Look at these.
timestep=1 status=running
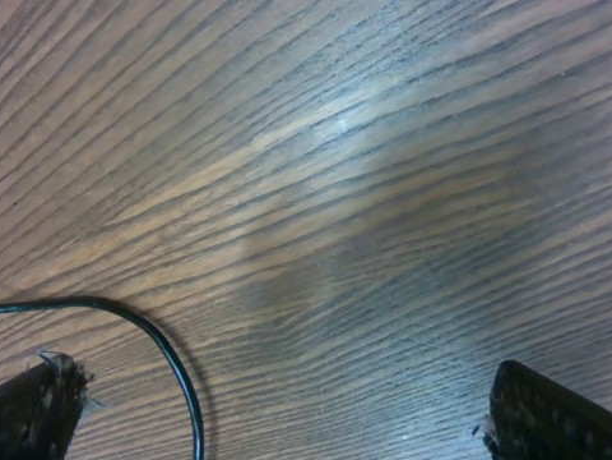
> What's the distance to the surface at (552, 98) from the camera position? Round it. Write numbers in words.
fourteen centimetres
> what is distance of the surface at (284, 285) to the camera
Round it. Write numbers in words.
eighteen centimetres
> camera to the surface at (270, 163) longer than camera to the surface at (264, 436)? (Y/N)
N
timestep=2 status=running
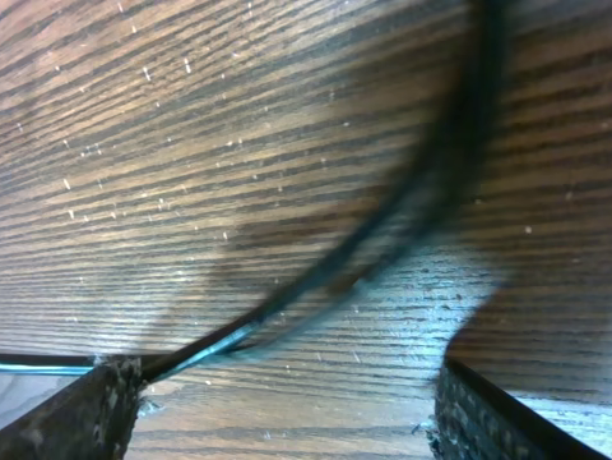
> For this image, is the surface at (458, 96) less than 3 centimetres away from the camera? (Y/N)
N
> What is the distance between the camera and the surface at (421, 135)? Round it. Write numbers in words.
eight centimetres
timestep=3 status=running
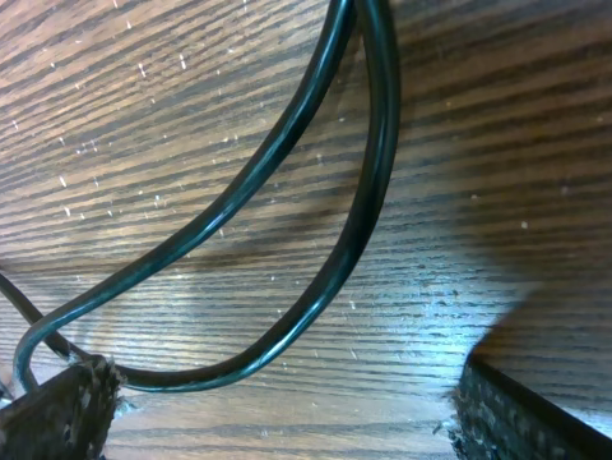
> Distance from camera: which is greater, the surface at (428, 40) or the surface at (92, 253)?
the surface at (92, 253)
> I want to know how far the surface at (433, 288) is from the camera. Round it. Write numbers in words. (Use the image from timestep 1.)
sixteen centimetres
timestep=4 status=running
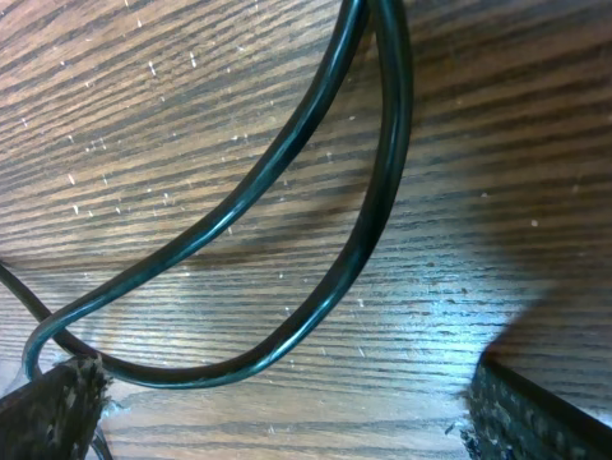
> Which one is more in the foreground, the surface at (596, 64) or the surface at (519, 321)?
the surface at (596, 64)
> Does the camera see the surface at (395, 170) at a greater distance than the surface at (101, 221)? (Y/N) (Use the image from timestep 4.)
N
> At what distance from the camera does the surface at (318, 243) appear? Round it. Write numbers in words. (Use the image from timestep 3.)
ten centimetres
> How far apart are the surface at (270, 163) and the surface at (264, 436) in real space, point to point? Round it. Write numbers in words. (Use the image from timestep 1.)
thirteen centimetres
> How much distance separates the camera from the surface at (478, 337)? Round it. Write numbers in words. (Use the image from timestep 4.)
nine centimetres
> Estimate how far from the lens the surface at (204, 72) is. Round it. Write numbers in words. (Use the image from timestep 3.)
nine centimetres
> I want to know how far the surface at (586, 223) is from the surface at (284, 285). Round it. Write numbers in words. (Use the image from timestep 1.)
twelve centimetres
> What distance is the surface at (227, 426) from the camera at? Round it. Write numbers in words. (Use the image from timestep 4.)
fifteen centimetres
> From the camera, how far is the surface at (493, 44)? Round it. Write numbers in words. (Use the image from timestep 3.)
seven centimetres
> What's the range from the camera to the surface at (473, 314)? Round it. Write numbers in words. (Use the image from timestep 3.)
nine centimetres
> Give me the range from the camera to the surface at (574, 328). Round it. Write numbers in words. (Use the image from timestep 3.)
eight centimetres
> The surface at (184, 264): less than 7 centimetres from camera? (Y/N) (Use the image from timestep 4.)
N
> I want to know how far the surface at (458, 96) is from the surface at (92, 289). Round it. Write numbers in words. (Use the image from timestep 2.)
fourteen centimetres
